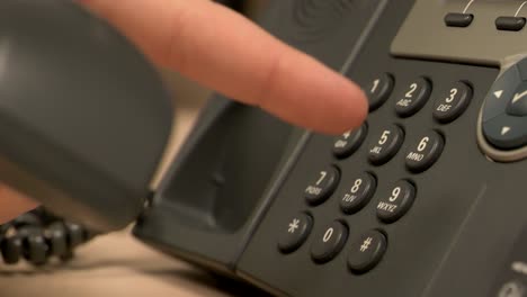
Let me know the length of the number button seen at (396, 201). (Unit: cm) Just the number.
=> 1.2
what length is the button labeled 2
(Unit: cm) Just the number.
=> 1.3
how far between the star key seen at (294, 232) and the number button seen at (396, 201)
(Unit: cm) Just the number.
=> 4.0
